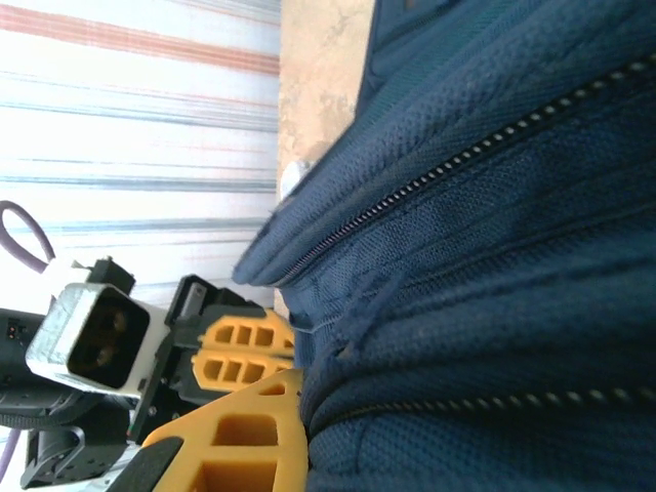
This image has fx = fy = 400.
Q: the depth at the spot at pixel [248, 392]? Roughly is fine. Reply in plain English.
A: Somewhere near 3 in.
Q: What's the range from the camera to the spot at pixel [203, 269]? Roughly is fine. Reply in plain English.
A: Maybe 30 in.
Q: For this image, determine the depth of the spot at pixel [250, 408]. Roughly is fine. Reply in plain English.
A: 3 in.
Q: distance from camera to the spot at pixel [243, 352]? Roughly is fine. Reply in plain English.
A: Maybe 8 in.
Q: Quick one: how much further out is the spot at pixel [82, 451] than the spot at pixel [214, 444]? Roughly is fine. Reply in plain English.
A: Just about 9 in.
Q: Tell me the distance between the camera and the spot at pixel [145, 359]. Roughly is fine. Reply in plain English.
A: The depth is 8 in.
Q: Kindly provide the distance between the spot at pixel [250, 408] and the spot at pixel [203, 269]. Roughly is fine. Reply in plain English.
A: approx 28 in
